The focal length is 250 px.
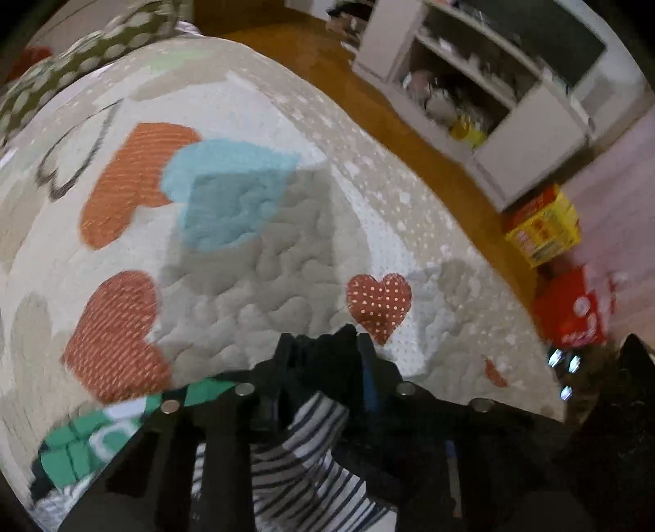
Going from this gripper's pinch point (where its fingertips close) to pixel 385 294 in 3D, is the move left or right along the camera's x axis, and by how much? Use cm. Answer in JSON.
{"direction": "right", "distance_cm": 3.8}

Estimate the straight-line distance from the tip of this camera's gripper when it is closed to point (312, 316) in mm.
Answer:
15

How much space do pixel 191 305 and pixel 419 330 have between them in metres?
0.138

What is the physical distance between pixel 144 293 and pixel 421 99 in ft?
4.475

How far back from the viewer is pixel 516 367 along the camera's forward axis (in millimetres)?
154

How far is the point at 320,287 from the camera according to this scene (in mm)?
144

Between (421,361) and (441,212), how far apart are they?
0.440ft

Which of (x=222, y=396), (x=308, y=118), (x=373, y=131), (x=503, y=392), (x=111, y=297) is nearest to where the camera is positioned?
(x=222, y=396)

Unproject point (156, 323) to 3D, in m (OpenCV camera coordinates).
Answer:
(-0.093, 0.027, 0.115)

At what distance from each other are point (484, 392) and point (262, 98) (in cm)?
29.7

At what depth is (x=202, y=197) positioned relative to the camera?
14.1 centimetres

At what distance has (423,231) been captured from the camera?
0.181m

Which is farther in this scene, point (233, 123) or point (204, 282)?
point (233, 123)

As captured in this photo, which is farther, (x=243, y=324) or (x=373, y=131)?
(x=373, y=131)

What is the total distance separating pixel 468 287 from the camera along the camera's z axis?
176mm

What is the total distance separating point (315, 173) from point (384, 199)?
0.055 m

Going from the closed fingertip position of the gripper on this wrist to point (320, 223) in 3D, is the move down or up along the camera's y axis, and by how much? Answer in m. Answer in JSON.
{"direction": "up", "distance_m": 0.067}

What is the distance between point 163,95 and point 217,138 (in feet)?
0.353

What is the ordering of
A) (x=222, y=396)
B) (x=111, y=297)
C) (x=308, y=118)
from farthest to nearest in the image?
1. (x=308, y=118)
2. (x=111, y=297)
3. (x=222, y=396)

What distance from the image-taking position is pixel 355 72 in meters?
1.165

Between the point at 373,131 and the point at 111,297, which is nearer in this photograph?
the point at 111,297

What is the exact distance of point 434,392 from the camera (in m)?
0.139

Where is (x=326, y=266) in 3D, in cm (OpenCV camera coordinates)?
(0.0, -0.5, 14.8)

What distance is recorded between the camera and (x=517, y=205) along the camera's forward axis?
0.889 m

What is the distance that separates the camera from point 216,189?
0.145 meters

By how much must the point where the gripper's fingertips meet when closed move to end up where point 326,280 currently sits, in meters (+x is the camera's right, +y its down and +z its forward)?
(0.001, -0.032, 0.015)

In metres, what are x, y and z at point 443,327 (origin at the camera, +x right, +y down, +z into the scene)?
(0.080, 0.036, 0.156)
